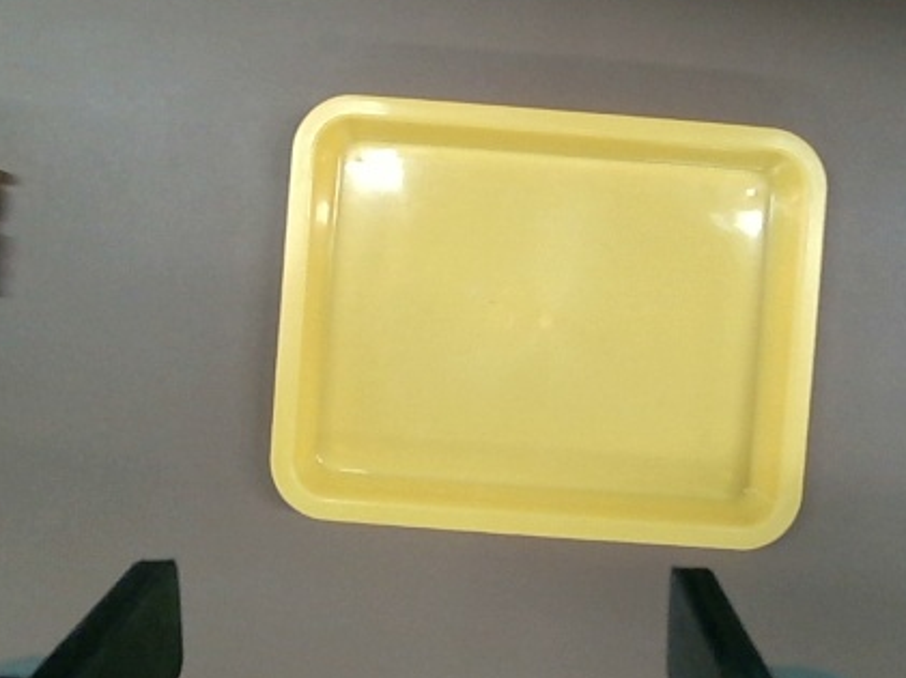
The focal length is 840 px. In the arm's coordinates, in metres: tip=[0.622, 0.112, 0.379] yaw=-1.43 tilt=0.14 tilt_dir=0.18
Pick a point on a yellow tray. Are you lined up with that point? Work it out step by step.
Yellow tray: at (551, 311)
Going straight down, the gripper lands at: (470, 385)
Offset right in the image ≈ 0.053 m
Offset up in the image ≈ 0.048 m
Image right, in the arm's axes = (cos(yaw), sin(yaw)) = (cos(-1.43), sin(-1.43)) = (0.140, -0.990)
Image up, in the arm's axes = (-sin(yaw), cos(yaw)) = (0.990, 0.140)
Move = offset right × image right + offset up × image up = 0.053 × (0.140, -0.990) + 0.048 × (0.990, 0.140) = (0.055, -0.046) m
Target = tip + move = (0.622, 0.112) + (0.055, -0.046) = (0.677, 0.066) m
Distance to move = √(0.055² + (-0.046)²) = 0.072 m
Lined up (within 0.02 m)? 0.072 ≥ 0.02, so no
